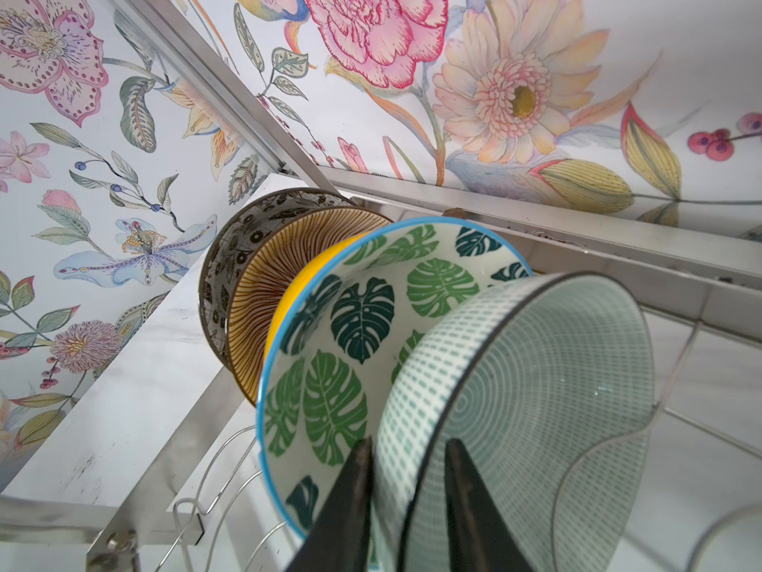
The green leaf-print bowl at pixel 386,289 closer than 3 cm to the fingertips?

no

